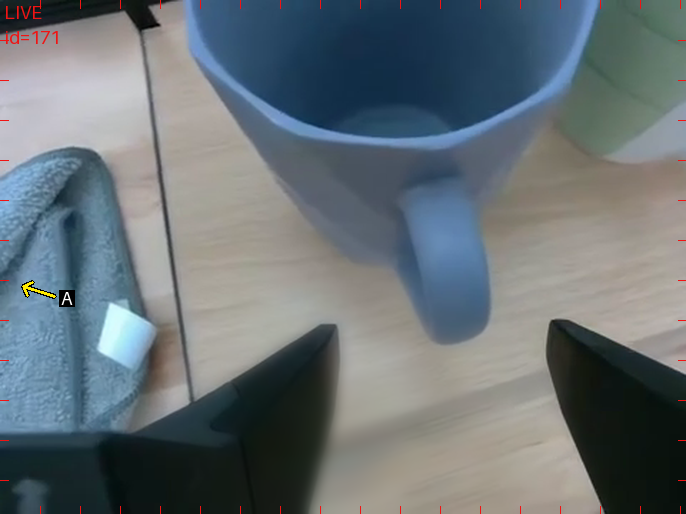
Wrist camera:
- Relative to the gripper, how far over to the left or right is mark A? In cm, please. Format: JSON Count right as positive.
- {"right_cm": -17.7}
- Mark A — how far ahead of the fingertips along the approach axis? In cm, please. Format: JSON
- {"result_cm": 9.0}
